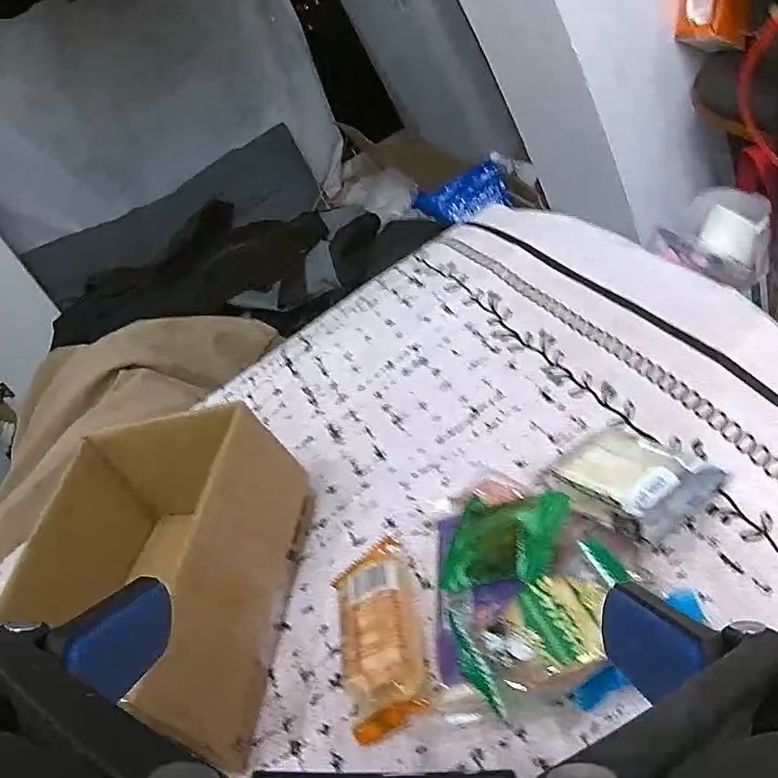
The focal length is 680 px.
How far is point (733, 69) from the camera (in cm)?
69.7
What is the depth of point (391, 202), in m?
1.771
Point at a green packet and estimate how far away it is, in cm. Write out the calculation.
Location: (508, 542)
Edges: (449, 546), (557, 537)
Span in the image = √((557 − 449)² + (546 − 537)²) = 108 px
True span ≈ 4.9 cm
Distance from the camera = focal length × true span ÷ span in the image = 680 × 4.9 ÷ 108 = 30.9 cm
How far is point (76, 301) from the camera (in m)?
1.694
